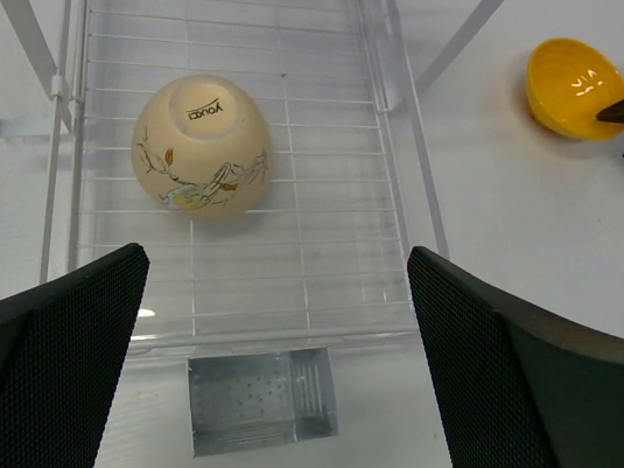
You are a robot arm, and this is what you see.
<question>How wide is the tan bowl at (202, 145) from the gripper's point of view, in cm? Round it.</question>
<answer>Roughly 10 centimeters.</answer>
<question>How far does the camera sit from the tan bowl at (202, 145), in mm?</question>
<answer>Roughly 308 millimeters.</answer>
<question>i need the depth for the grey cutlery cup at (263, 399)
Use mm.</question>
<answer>Roughly 361 millimeters.</answer>
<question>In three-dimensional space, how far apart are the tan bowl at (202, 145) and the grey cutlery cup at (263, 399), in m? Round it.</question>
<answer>Roughly 0.21 meters.</answer>
